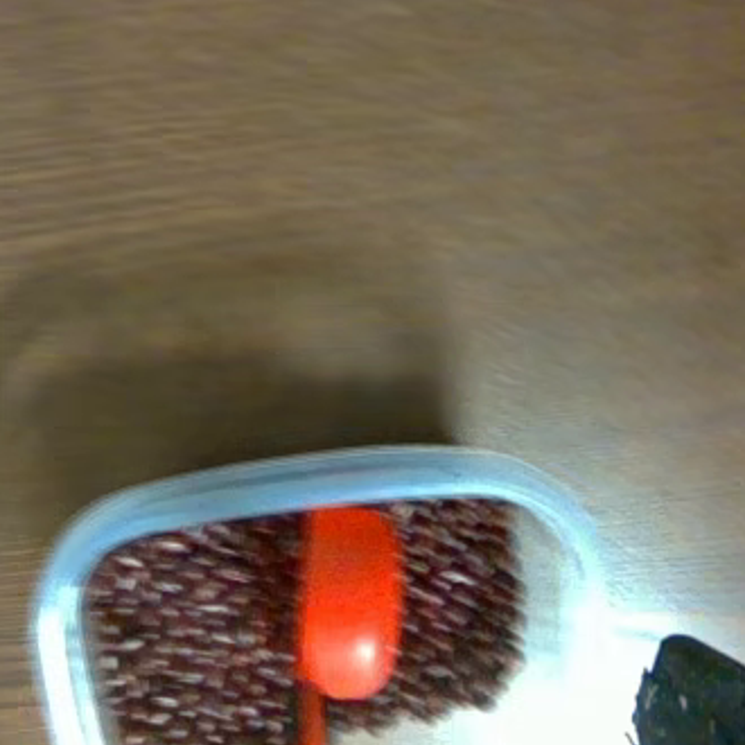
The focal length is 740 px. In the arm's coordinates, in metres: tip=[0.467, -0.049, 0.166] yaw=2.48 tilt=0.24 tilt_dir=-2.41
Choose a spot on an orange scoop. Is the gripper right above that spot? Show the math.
Orange scoop: pixel (348, 603)
Going straight down, the gripper lands at: (285, 454)
Gap right in the picture ~ 0.017 m
Gap up in the picture ~ -0.043 m
Picture right, in the arm's axes = (cos(yaw), sin(yaw)) = (cos(2.48), sin(2.48)) = (-0.789, 0.614)
Picture up, in the arm's axes = (-sin(yaw), cos(yaw)) = (-0.614, -0.789)
Move = gap right * picture right + gap up * picture up = 0.017 * (-0.789, 0.614) + (-0.043) * (-0.614, -0.789) = (0.013, 0.044) m
Goal = tip + move = (0.467, -0.049) + (0.013, 0.044) = (0.480, -0.005) m
Length of the move = sqrt(0.013**2 + 0.044**2) = 0.046 m
Lined up (within 0.02 m)? 0.046 >= 0.02, so no
